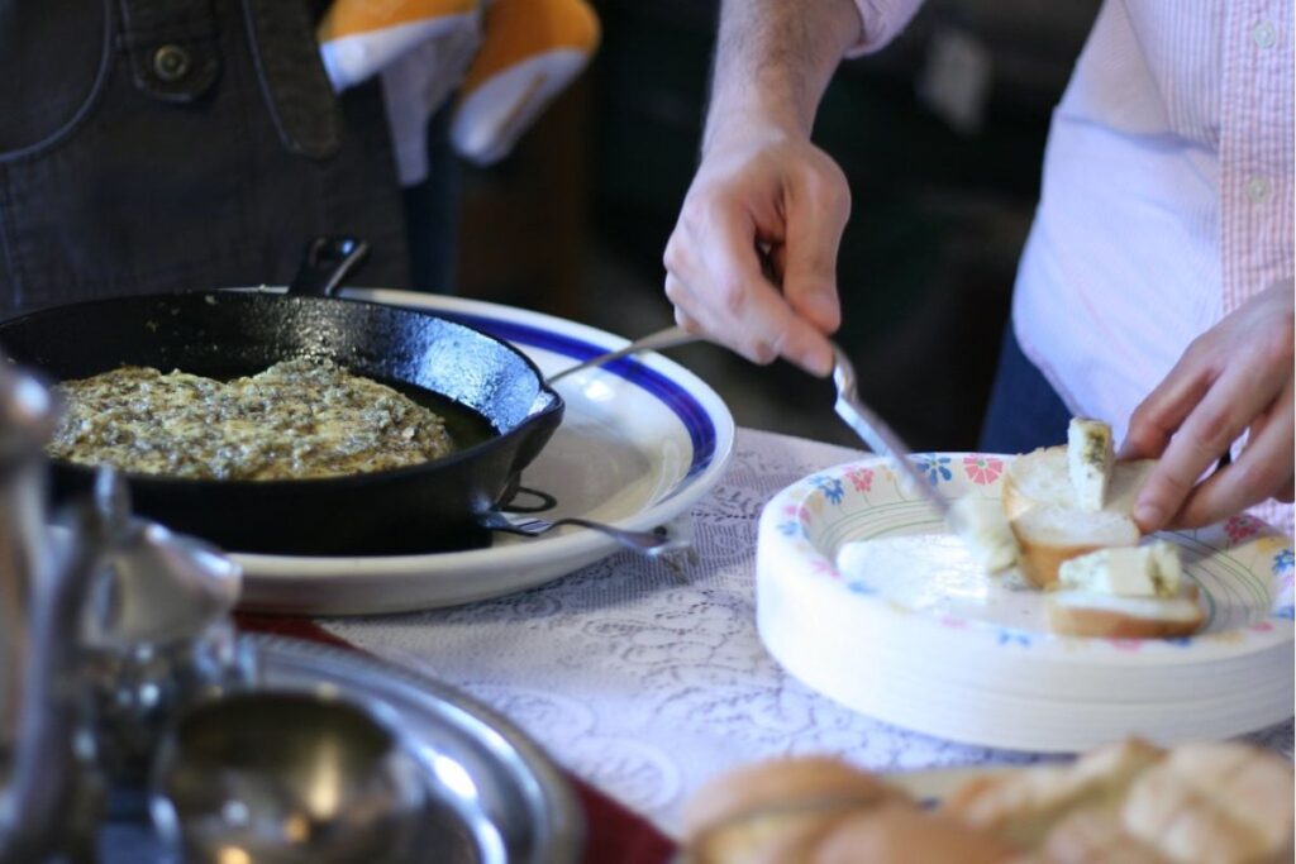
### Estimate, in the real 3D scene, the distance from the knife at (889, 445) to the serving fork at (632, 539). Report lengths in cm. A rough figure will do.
12

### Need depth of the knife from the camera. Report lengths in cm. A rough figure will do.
103

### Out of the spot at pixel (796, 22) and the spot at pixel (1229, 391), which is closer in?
spot at pixel (1229, 391)

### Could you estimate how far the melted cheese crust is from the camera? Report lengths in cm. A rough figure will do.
108

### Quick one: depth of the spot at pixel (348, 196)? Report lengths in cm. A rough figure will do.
152

